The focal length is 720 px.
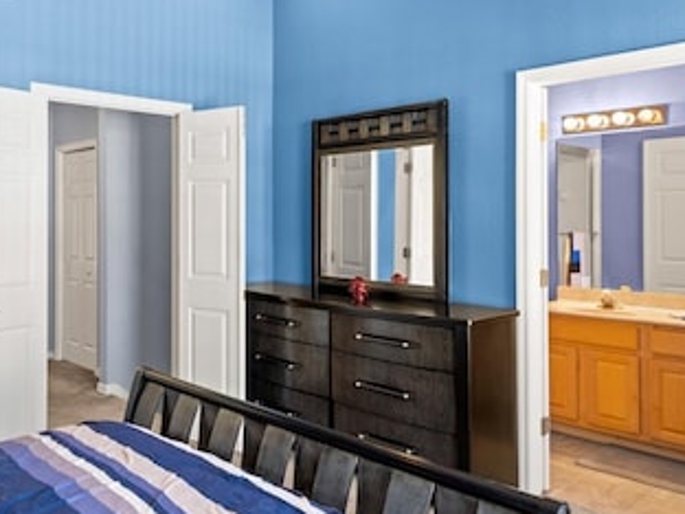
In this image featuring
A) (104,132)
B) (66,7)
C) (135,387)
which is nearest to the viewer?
(135,387)

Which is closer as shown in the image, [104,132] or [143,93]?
[143,93]

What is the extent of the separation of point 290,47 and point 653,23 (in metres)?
2.15

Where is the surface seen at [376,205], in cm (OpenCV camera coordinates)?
(18, -31, 425)

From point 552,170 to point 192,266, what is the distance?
251 centimetres

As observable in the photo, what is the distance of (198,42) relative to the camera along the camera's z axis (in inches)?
167

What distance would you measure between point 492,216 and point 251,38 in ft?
6.38

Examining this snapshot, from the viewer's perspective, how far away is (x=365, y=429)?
3794 mm

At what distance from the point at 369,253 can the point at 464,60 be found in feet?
3.93

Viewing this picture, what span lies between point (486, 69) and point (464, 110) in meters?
0.24

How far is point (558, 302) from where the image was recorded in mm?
5091

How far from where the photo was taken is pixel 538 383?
3.85m

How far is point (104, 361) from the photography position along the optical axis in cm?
548

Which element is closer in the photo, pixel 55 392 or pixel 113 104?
pixel 113 104

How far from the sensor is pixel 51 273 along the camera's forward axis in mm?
6358

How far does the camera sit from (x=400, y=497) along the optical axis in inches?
70.5

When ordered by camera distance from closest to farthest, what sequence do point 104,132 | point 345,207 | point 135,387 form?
point 135,387, point 345,207, point 104,132

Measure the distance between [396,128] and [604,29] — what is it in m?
1.16

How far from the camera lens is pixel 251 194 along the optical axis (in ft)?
15.2

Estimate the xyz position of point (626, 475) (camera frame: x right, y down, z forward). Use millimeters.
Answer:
(1486, 1149, 4262)

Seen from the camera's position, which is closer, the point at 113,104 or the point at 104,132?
the point at 113,104

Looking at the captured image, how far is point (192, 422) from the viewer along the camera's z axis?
2347 millimetres

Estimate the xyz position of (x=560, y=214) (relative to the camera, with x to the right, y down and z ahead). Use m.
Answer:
(1.43, -0.30, 5.08)
